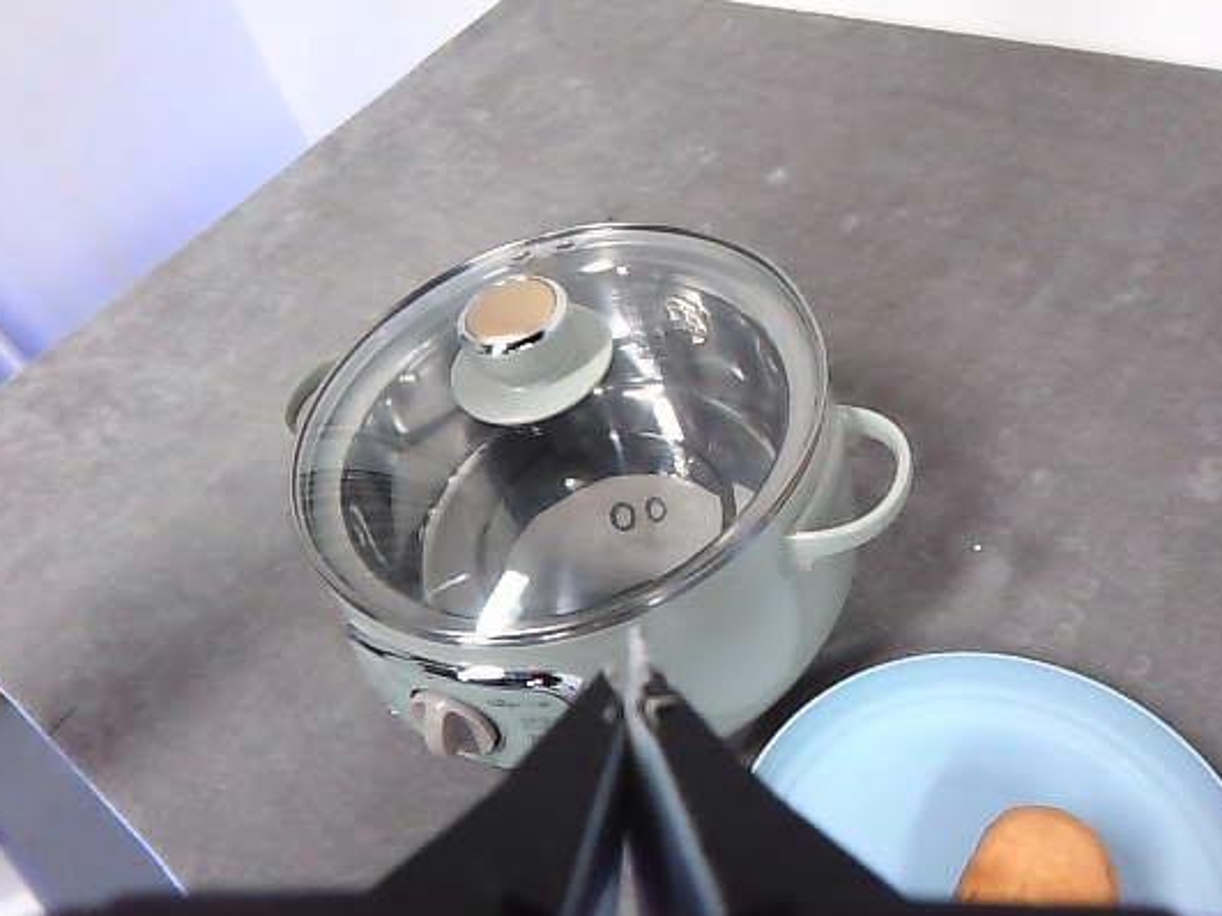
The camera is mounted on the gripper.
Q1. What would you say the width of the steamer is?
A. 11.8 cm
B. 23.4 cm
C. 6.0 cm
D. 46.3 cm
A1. B. 23.4 cm

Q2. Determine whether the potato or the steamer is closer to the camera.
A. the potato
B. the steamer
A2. A. the potato

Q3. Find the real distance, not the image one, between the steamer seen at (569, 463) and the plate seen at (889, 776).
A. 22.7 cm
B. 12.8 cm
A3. A. 22.7 cm

